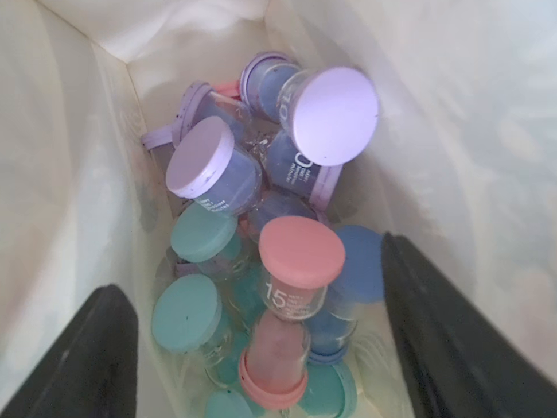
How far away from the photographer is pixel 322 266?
0.526 ft

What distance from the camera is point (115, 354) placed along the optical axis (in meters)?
0.08

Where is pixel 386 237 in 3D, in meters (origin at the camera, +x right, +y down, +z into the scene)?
(0.025, 0.006, 0.095)

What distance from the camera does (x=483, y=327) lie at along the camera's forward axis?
7.2cm

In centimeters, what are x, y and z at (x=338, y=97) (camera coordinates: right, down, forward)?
(2.4, -4.4, 16.1)

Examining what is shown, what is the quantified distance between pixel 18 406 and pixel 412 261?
0.255ft

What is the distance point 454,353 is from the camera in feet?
0.23

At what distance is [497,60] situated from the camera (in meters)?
0.10

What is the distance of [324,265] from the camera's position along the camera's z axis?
0.528 feet

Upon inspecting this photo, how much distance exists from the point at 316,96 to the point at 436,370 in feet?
0.35

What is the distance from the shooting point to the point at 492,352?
0.222ft

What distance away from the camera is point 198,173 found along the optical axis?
175 millimetres

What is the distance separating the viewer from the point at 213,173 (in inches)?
6.86

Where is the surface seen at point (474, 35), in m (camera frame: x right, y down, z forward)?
(0.049, -0.042, 0.101)
